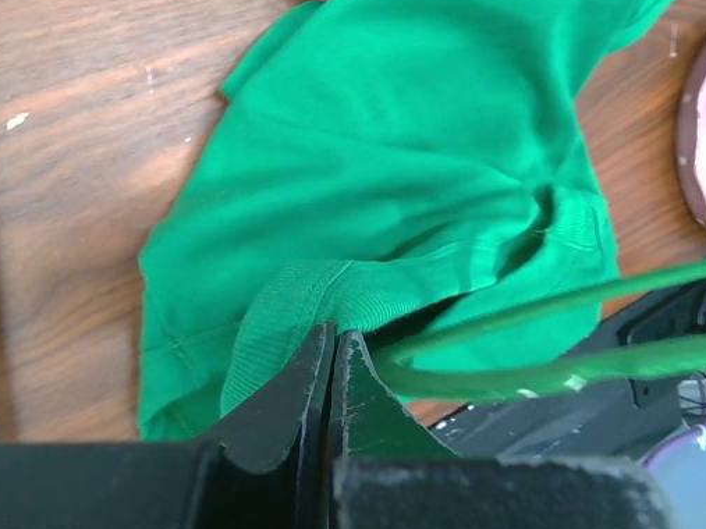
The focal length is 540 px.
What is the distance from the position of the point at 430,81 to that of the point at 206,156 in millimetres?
113

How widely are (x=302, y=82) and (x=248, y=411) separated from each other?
178mm

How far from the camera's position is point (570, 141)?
31.0 cm

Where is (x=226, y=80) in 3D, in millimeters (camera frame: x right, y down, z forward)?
(-58, -84, 246)

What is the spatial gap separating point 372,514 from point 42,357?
0.811 ft

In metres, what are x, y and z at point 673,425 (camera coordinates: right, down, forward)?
(0.262, 0.132, 0.437)

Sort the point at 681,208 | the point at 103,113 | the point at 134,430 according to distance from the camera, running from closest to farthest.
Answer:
the point at 103,113, the point at 134,430, the point at 681,208

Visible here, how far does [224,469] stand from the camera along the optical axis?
4.0 centimetres

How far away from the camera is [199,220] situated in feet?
0.75

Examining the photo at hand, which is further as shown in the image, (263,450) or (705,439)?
(705,439)

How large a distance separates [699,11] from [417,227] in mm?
312

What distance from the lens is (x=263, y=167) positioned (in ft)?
0.78

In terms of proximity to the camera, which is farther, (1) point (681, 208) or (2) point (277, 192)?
(1) point (681, 208)

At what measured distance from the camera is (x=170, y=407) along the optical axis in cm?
24.4

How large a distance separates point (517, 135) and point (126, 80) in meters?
0.20

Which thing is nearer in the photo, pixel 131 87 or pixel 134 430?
pixel 131 87

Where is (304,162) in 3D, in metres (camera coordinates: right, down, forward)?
(-0.021, -0.045, 0.238)

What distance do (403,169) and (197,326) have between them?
0.12m

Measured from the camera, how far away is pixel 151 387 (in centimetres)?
23.7

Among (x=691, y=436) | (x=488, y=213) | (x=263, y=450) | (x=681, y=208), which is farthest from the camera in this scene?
(x=691, y=436)

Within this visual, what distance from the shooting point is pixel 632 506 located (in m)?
0.03

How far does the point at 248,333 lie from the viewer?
0.20 m

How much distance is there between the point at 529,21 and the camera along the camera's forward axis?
243 millimetres
